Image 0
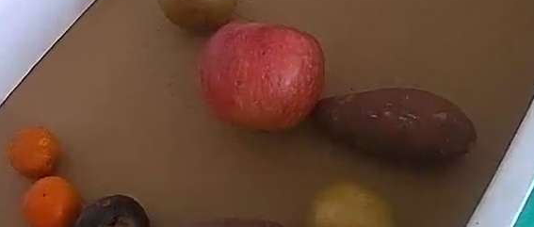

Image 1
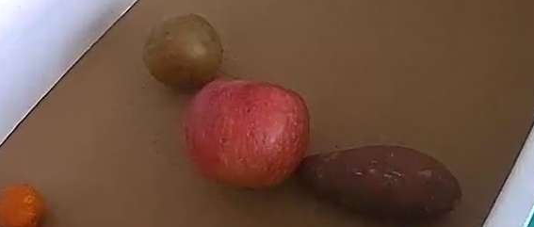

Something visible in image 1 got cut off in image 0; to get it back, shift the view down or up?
up

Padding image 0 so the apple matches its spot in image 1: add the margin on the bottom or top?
top

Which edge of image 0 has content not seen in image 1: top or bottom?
bottom

